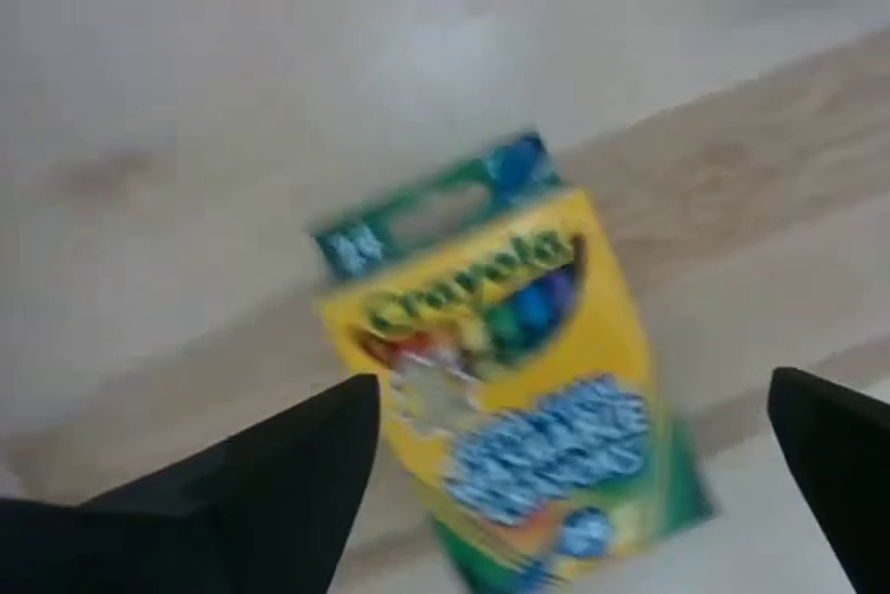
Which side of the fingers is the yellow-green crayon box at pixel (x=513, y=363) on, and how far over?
left 0.014 metres
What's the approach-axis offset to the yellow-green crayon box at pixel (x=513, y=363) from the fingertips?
0.028 metres
